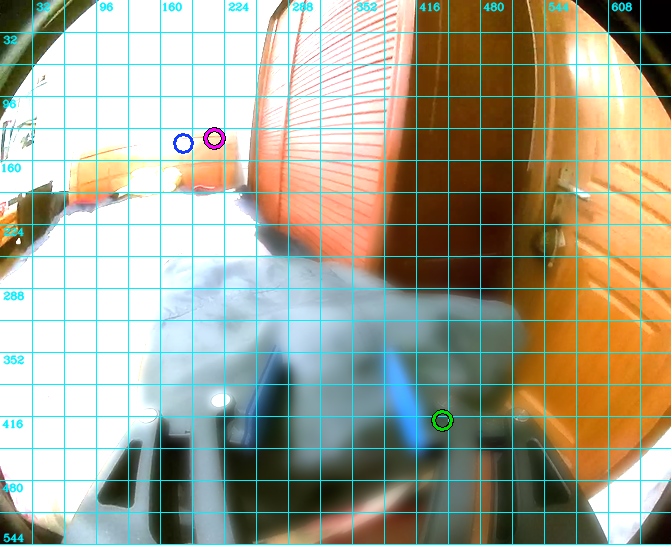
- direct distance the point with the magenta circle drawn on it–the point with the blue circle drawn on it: 23 cm
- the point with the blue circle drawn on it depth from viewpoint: 139 cm
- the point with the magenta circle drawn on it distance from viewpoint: 151 cm
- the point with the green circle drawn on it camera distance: 7 cm
